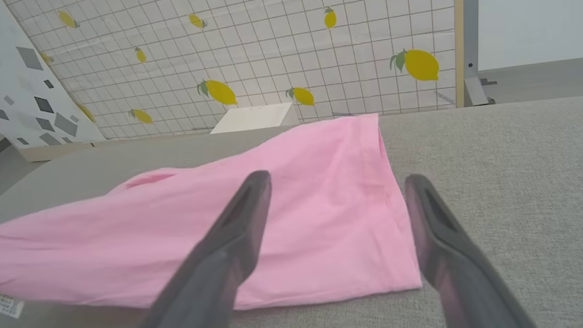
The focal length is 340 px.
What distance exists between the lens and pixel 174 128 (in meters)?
1.209

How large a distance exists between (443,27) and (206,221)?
0.726m

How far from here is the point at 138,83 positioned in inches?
44.05

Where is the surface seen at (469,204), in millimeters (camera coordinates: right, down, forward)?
(139, 32, 256)

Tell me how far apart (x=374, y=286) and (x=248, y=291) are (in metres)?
0.087

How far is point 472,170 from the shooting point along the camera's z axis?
0.284 m

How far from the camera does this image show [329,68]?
88.7cm

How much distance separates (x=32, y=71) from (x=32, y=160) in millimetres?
553

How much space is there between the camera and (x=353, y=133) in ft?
0.925

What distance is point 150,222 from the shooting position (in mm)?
248

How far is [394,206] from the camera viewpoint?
258 millimetres

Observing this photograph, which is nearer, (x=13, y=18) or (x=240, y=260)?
(x=240, y=260)

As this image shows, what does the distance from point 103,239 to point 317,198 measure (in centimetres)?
15.2

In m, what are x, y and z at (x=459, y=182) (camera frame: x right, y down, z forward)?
(0.142, 0.016, 0.277)

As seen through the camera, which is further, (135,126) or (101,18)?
(135,126)

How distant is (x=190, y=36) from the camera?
3.121 feet

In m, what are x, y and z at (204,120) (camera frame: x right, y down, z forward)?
(-0.279, -0.143, 1.144)

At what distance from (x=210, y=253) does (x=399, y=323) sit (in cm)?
17.2

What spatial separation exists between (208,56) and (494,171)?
86.9cm

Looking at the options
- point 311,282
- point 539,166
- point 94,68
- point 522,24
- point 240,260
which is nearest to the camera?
point 240,260

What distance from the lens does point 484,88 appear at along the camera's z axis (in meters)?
0.943

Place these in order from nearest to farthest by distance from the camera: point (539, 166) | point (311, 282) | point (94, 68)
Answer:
point (311, 282) → point (539, 166) → point (94, 68)

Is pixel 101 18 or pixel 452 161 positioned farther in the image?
pixel 101 18
